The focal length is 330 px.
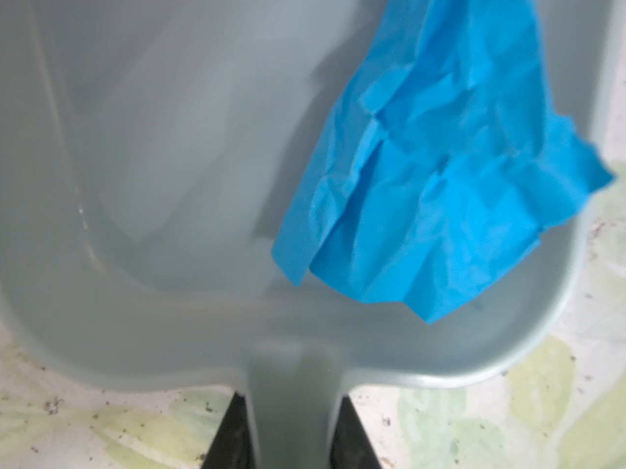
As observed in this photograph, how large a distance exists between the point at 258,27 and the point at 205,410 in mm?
107

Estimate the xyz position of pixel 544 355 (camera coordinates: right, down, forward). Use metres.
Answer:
(0.072, 0.035, 0.111)

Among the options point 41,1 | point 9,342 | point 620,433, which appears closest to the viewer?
point 41,1

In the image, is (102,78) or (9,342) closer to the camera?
(102,78)

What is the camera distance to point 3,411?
10.4cm

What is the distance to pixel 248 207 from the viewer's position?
0.085m

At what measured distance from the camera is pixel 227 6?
0.228ft

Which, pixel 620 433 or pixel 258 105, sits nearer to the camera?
pixel 258 105

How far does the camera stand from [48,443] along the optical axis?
0.109 m

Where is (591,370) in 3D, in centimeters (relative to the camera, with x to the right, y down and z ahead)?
(8.8, 4.0, 11.4)

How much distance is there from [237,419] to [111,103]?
78mm

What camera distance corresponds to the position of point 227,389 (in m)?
0.106

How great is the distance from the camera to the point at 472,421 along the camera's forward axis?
118mm

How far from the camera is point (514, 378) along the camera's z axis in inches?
4.45

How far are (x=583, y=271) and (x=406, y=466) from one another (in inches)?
3.26

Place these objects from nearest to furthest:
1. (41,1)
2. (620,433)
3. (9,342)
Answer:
1. (41,1)
2. (9,342)
3. (620,433)

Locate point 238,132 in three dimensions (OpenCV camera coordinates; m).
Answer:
(-0.018, -0.024, 0.078)

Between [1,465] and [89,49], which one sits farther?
[1,465]

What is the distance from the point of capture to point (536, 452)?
12.5 cm

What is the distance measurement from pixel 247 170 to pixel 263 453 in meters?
0.061

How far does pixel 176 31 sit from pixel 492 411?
141mm

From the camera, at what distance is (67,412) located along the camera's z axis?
4.15 inches

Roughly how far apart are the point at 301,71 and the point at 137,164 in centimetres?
4.6
